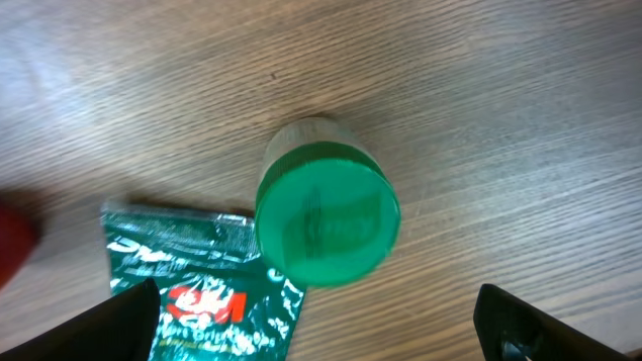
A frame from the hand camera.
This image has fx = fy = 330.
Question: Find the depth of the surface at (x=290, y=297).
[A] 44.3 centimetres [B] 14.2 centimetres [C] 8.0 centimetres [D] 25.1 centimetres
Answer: [D] 25.1 centimetres

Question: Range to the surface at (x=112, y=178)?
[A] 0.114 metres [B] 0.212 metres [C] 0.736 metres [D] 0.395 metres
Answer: [B] 0.212 metres

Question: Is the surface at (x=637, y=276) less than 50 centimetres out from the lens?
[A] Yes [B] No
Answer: [A] Yes

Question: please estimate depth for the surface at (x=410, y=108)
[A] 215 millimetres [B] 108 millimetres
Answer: [A] 215 millimetres

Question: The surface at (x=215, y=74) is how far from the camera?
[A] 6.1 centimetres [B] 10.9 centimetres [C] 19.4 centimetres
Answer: [C] 19.4 centimetres

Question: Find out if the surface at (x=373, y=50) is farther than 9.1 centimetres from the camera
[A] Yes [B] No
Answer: [A] Yes

